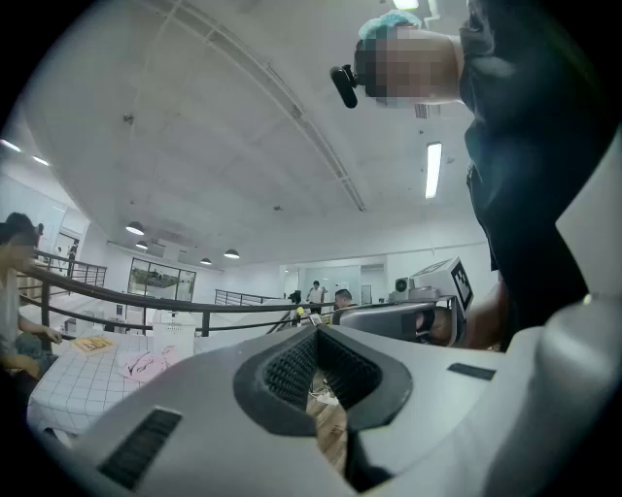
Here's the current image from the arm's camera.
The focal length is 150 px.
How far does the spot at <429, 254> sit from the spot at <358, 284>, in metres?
approximately 2.864 m
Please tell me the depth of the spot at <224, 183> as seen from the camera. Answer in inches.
approximately 124.9 in
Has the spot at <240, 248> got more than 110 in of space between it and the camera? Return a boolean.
true
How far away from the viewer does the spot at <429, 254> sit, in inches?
approximately 106.6 in
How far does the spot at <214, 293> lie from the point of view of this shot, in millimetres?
approximately 6914 mm
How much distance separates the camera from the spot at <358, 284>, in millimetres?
approximately 5172 mm
